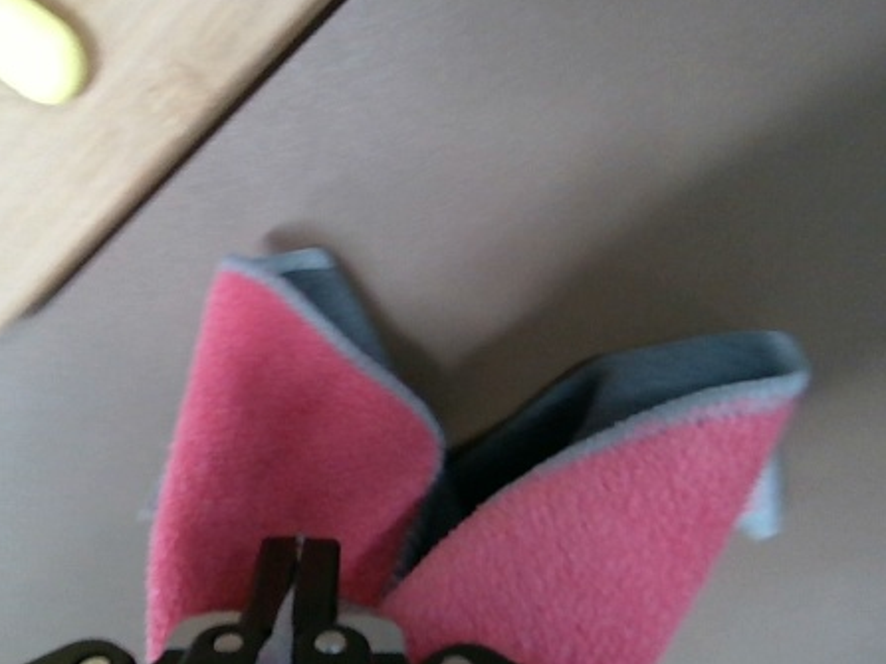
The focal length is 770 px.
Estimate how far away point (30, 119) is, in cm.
20.2
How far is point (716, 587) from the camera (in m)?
0.224
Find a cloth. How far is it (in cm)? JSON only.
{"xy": [557, 542], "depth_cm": 14.8}
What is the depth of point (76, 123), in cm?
19.9
